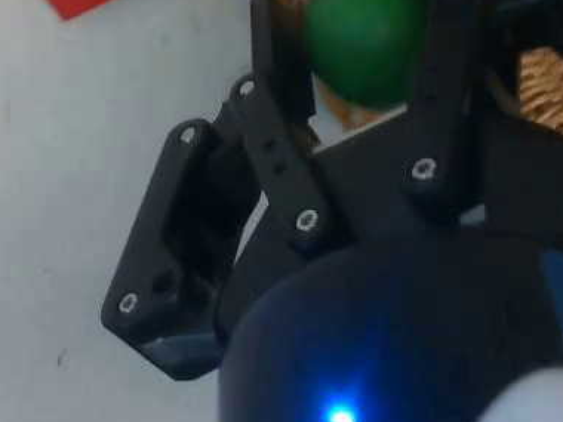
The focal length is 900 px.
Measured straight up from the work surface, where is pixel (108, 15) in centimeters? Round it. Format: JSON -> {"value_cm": 0}
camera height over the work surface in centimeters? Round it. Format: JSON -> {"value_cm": 33}
